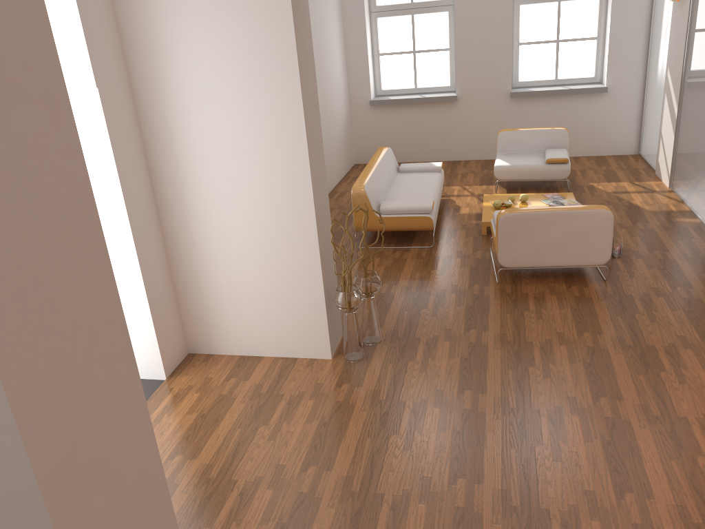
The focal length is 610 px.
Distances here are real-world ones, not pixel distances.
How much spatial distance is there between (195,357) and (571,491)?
109 inches

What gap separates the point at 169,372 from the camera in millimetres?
4349

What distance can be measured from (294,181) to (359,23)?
19.9 ft

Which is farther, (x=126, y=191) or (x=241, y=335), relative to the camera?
(x=241, y=335)

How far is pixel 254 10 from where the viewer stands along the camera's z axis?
353 centimetres

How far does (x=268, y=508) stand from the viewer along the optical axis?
3076 millimetres

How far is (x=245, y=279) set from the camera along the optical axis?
14.0ft

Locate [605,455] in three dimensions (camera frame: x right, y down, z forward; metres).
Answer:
(1.33, 1.01, 3.22)

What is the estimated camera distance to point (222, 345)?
4523 mm

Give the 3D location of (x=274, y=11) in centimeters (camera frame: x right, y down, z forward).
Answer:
(-45, -145, 351)

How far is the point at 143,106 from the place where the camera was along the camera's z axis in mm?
3913

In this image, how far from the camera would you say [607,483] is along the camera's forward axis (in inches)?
119

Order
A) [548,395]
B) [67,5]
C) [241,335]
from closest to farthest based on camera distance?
1. [67,5]
2. [548,395]
3. [241,335]

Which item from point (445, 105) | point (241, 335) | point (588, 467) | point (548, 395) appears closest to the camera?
point (588, 467)

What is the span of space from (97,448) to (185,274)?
8.61 ft

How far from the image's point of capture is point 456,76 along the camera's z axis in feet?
29.8

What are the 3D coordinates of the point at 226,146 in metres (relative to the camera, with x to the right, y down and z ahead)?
(-0.81, -0.75, 3.90)

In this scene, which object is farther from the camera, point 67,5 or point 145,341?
point 145,341

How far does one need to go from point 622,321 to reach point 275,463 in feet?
9.03

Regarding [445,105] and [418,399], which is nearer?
[418,399]

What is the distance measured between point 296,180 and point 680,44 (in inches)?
214

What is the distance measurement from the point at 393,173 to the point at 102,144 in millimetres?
4318

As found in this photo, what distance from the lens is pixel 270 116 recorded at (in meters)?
3.76
